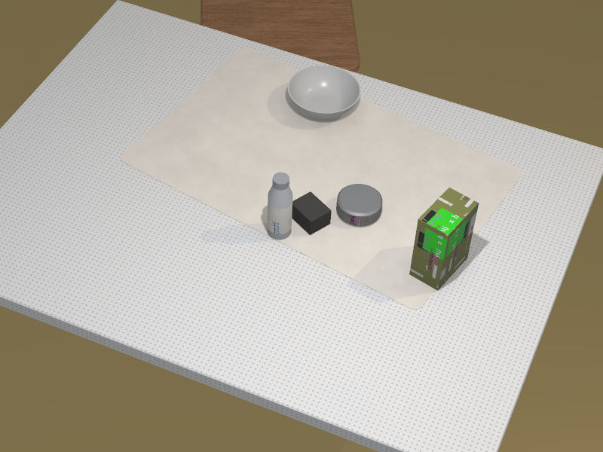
> What's the distance from my viewpoint to the can at (359,205), in centimetres? Reply in plain English.
I'd say 226 cm.
> Estimate how far the can at (359,205) lies from the bowl at (324,91) in the physical scene. Answer in centimetres. Reply in plain English.
It comes to 36 cm.
> Which is closer to where the photo was taken from, point (197,368) or the bowl at (324,91)? Reply in plain English.
Point (197,368) is closest.
> Does the box at (310,213) fall at a range of less than 400 cm from the camera?
yep
> hey which is further back, point (32,1) or point (476,121)
Reply in plain English.
Farther: point (32,1)
